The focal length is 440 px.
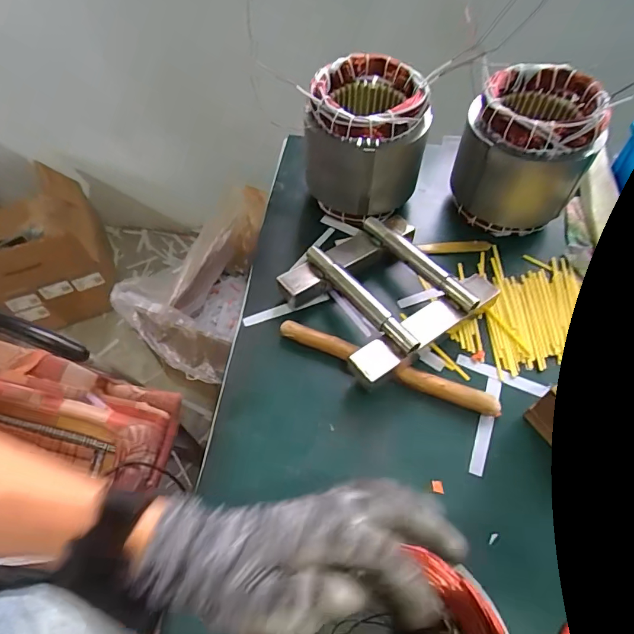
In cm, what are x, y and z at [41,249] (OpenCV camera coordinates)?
(-70.6, -17.3, 111.9)

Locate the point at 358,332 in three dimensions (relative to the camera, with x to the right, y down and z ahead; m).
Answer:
(0.051, 0.019, 0.534)

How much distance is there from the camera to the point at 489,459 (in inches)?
17.27

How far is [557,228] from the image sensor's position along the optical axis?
601mm

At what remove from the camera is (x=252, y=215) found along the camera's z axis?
1.18m

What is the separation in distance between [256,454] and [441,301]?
265mm

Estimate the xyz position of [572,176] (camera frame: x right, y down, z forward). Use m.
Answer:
(0.306, -0.168, 0.522)

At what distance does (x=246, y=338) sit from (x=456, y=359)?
247mm

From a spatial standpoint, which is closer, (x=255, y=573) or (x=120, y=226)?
(x=255, y=573)

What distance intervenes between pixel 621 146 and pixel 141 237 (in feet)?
4.62

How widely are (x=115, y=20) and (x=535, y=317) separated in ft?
4.01

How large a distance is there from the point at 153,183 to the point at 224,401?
112.8 centimetres

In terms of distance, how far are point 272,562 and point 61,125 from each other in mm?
1513

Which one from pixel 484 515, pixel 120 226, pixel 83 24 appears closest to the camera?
pixel 484 515

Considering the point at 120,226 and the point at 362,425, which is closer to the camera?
the point at 362,425

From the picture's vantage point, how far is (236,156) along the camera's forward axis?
1.25m

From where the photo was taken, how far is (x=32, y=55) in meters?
1.22

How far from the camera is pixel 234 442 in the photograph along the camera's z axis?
0.46 meters

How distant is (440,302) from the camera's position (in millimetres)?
497

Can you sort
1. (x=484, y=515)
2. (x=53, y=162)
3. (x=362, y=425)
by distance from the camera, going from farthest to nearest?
(x=53, y=162) > (x=362, y=425) > (x=484, y=515)

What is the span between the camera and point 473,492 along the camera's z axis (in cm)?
42.0

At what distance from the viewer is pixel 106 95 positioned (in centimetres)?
128.8

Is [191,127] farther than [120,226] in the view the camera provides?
No
